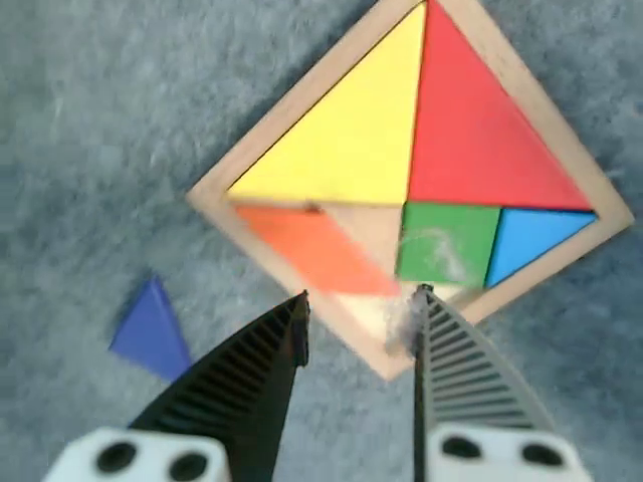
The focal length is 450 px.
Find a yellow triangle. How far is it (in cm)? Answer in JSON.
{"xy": [351, 131], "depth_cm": 16.0}
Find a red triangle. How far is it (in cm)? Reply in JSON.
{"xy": [482, 131], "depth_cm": 15.8}
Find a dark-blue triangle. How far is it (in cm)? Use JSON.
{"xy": [152, 325], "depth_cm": 20.2}
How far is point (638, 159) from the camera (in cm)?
16.7
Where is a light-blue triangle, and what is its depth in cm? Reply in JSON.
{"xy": [533, 236], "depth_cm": 17.3}
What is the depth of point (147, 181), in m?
0.18
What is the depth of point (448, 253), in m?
0.18
